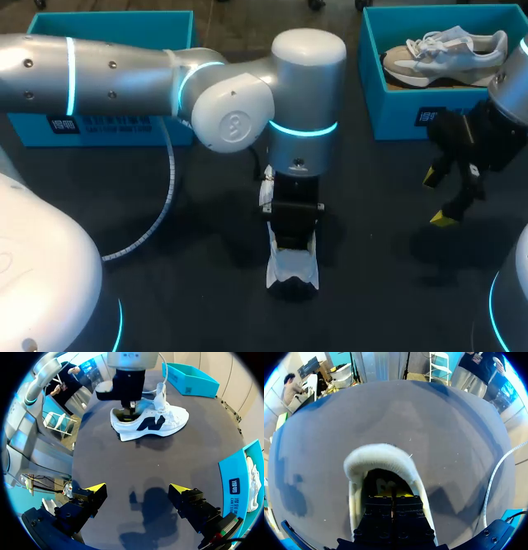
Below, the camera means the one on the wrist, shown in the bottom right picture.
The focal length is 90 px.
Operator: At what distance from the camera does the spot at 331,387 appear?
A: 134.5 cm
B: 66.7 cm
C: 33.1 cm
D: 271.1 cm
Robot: A
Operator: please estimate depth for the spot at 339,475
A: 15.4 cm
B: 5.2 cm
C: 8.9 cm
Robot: A
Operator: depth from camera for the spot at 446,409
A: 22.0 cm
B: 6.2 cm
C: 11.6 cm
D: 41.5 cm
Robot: A
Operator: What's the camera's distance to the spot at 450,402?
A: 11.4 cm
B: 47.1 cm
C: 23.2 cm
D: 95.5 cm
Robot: C
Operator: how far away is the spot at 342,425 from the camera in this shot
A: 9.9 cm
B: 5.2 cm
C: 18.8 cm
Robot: C
